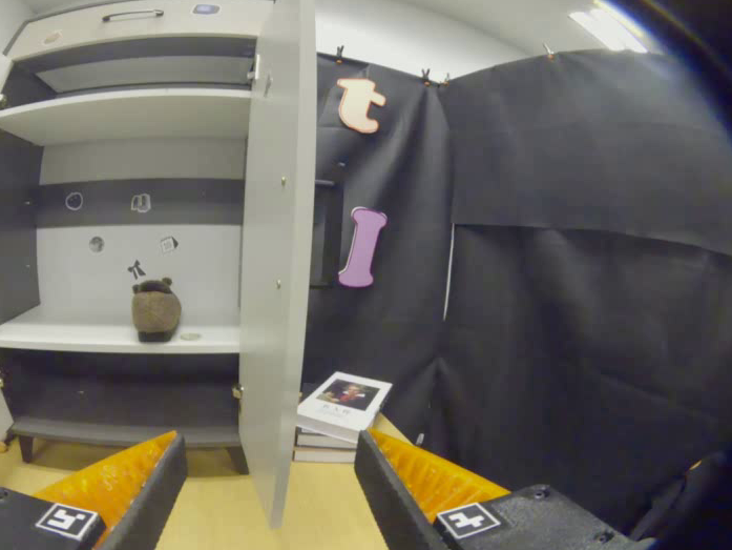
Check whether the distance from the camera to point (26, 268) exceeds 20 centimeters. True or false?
True
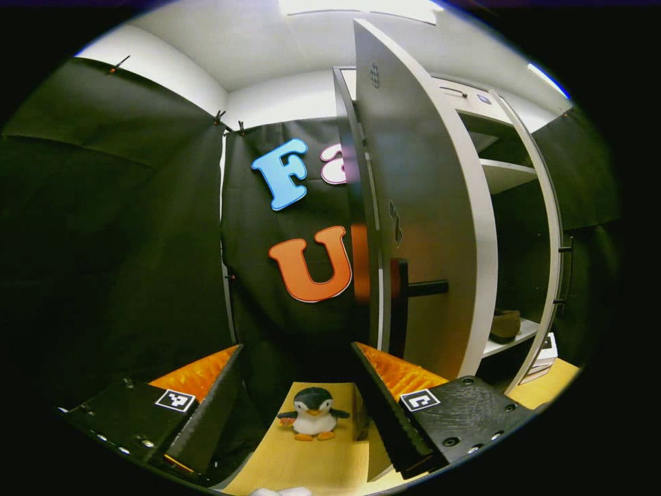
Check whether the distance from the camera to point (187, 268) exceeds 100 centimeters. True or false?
False
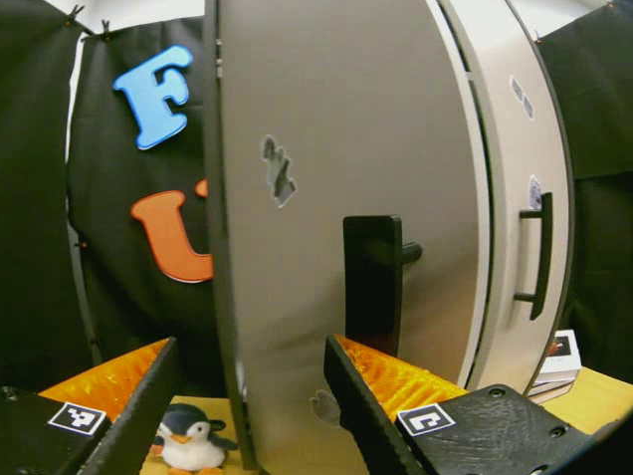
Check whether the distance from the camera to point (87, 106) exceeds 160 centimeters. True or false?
False
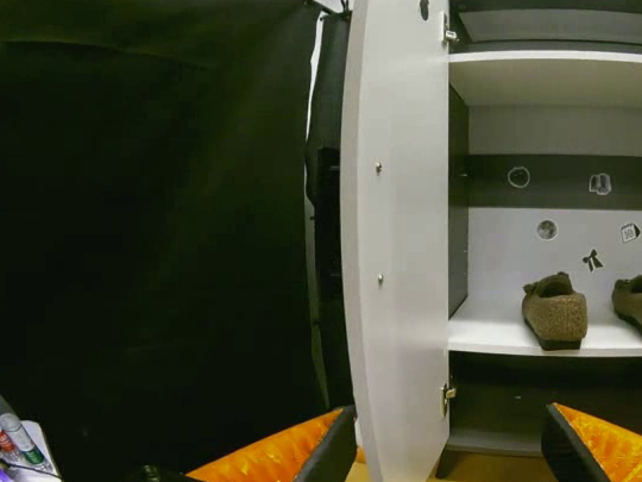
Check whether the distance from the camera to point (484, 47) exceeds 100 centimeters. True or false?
False
